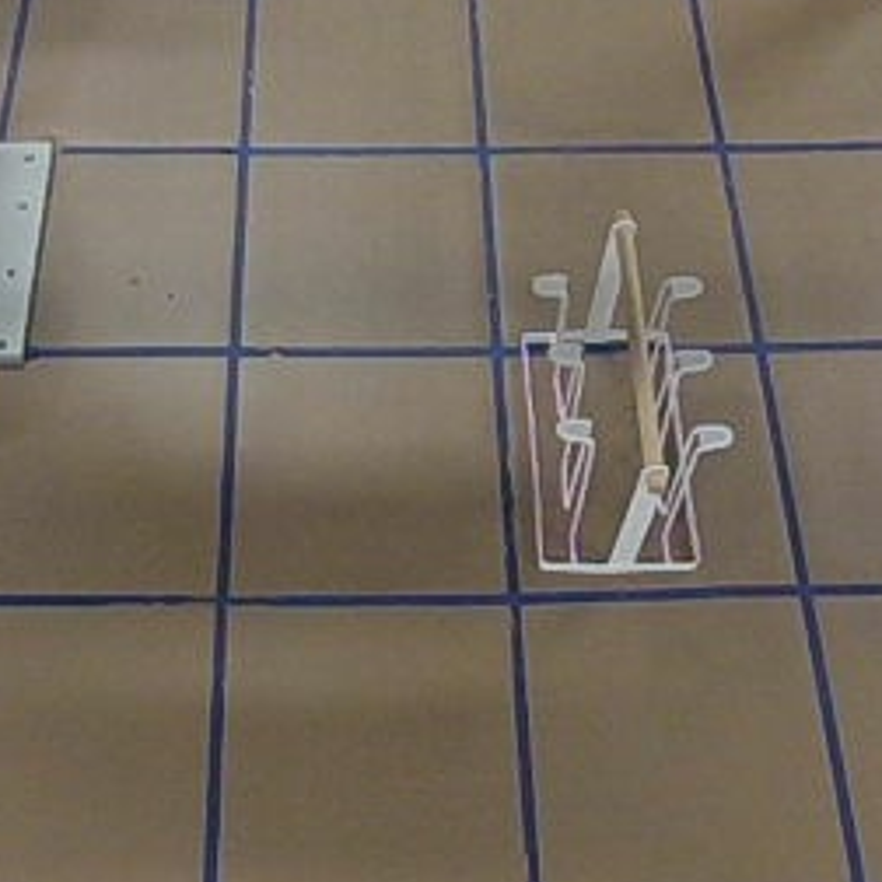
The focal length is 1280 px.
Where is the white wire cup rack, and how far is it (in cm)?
(617, 460), 112.0 cm
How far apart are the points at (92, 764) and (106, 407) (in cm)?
31.8
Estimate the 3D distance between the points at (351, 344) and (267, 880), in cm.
47.3
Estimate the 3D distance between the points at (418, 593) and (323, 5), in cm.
68.5
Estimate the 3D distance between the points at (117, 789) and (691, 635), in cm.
47.1
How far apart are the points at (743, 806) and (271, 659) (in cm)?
38.2
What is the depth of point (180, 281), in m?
1.221
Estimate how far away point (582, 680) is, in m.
1.023
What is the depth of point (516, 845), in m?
0.965
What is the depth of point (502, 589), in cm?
106.4
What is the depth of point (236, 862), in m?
0.960
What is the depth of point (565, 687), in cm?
102.3
